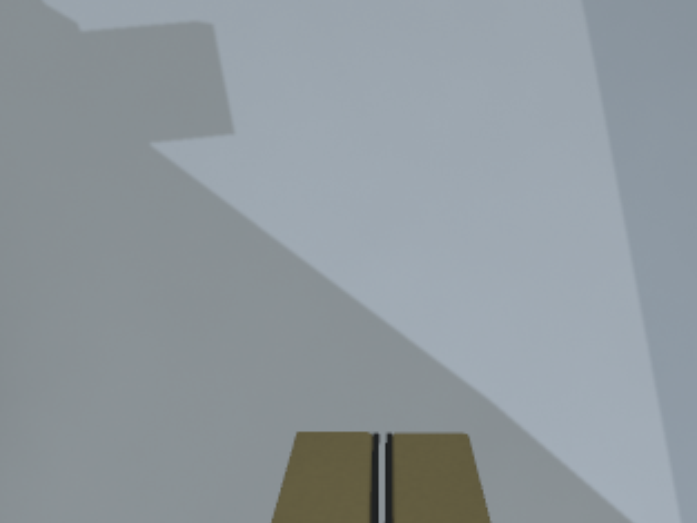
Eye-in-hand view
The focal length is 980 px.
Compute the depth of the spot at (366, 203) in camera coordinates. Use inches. roughly 9.1 inches
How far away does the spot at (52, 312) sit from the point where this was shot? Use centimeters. roughly 21.7 centimeters
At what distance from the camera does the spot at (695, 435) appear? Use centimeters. roughly 25.2 centimeters
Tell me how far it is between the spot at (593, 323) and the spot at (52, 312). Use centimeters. roughly 13.0 centimeters
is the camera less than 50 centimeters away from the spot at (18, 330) yep
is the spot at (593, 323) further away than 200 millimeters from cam yep
